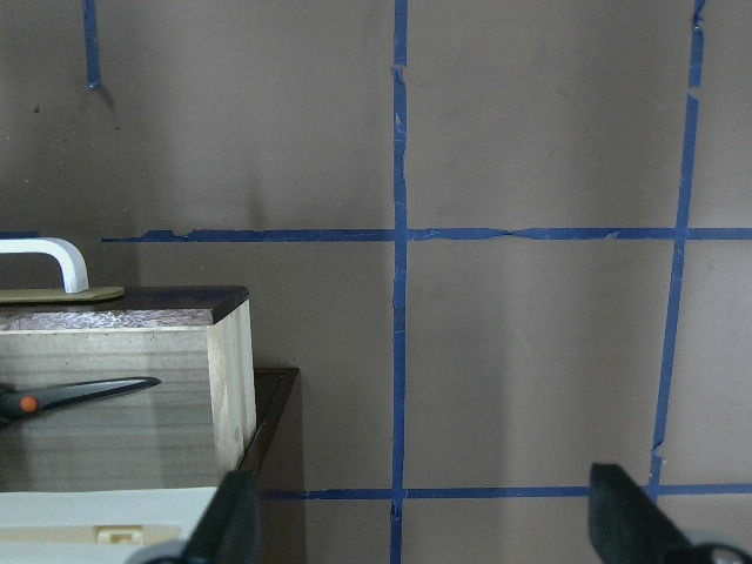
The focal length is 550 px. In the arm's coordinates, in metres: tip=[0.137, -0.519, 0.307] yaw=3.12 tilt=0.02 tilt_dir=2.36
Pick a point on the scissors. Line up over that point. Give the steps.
Scissors: at (19, 404)
Where the gripper would land: (388, 304)
Gap right in the picture ≈ -0.228 m
Gap up in the picture ≈ -0.032 m
Picture right, in the arm's axes = (cos(yaw), sin(yaw)) = (cos(3.12), sin(3.12)) = (-1.000, 0.022)
Picture up, in the arm's axes = (-sin(yaw), cos(yaw)) = (-0.022, -1.000)
Move = gap right · picture right + gap up · picture up = -0.228 · (-1.000, 0.022) + (-0.032) · (-0.022, -1.000) = (0.229, 0.027) m
New position = tip + move = (0.137, -0.519) + (0.229, 0.027) = (0.366, -0.492) m
Distance to move = √(0.229² + 0.027²) = 0.231 m
Lined up already (within 0.02 m)? 0.231 ≥ 0.02, so no
